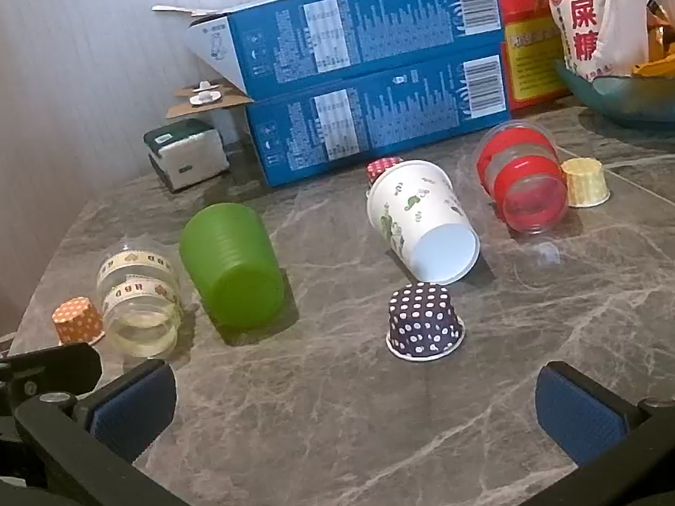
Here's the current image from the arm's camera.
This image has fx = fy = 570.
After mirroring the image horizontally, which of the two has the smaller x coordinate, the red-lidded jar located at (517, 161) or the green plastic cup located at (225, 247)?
the red-lidded jar
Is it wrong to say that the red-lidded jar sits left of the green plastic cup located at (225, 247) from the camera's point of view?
yes
